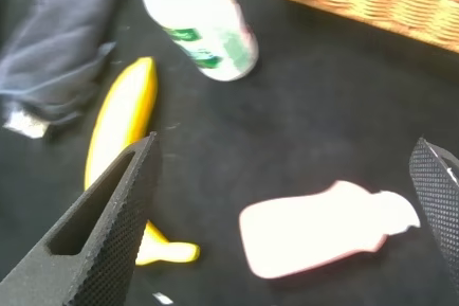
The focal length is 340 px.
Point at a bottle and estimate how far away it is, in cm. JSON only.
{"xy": [190, 3], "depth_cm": 21.3}
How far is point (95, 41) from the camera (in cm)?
33.8
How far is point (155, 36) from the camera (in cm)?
33.4
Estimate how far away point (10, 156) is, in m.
0.357
